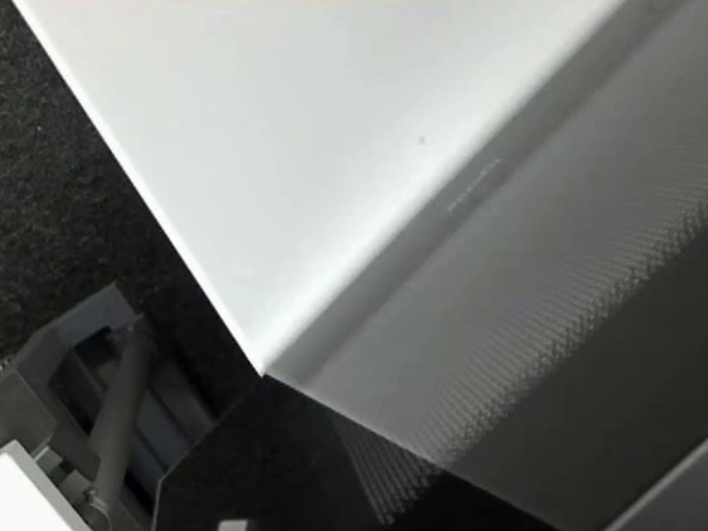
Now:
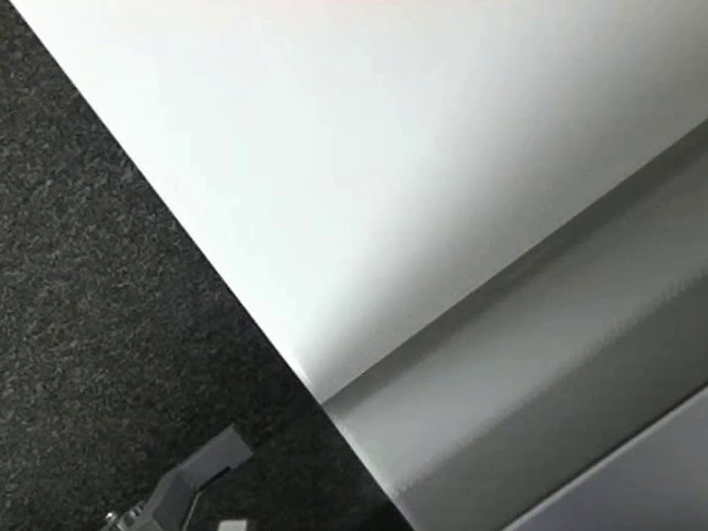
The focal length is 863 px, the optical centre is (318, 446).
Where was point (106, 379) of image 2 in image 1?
out of view
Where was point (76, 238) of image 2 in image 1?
out of view
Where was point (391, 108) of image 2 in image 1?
out of view
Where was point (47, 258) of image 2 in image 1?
out of view
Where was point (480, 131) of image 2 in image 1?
out of view
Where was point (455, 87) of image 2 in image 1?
out of view
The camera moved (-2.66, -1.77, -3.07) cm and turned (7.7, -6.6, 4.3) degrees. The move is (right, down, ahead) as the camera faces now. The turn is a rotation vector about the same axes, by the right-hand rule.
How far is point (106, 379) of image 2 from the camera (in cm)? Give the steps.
In image 1: out of view, so can't triangulate
Depth by eye ≈ 132.9 cm
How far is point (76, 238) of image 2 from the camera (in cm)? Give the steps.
In image 1: out of view, so can't triangulate
Depth by eye ≈ 129.2 cm
